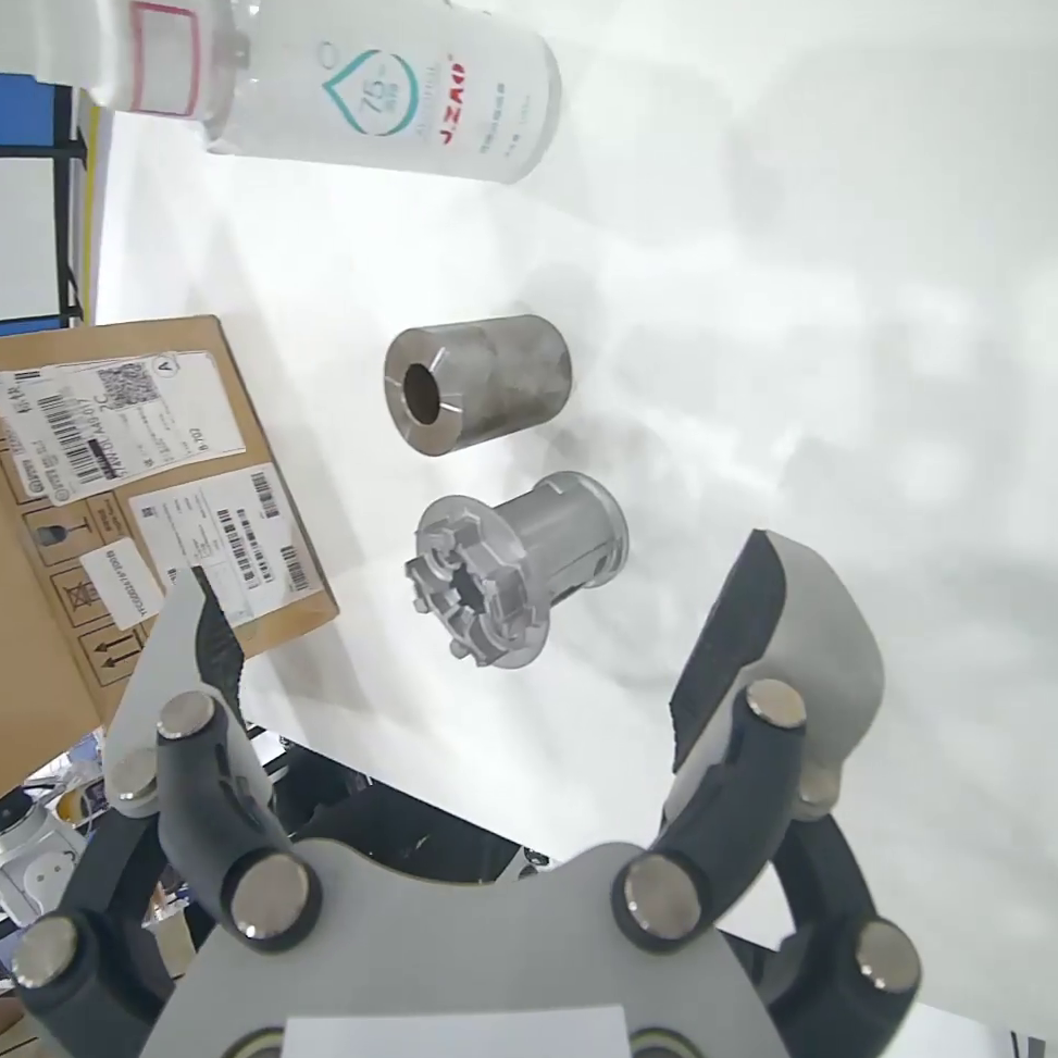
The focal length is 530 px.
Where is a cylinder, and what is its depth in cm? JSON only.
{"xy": [460, 385], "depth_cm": 14.5}
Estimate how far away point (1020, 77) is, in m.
0.078
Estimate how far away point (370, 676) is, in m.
0.381
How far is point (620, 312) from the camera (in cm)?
15.3
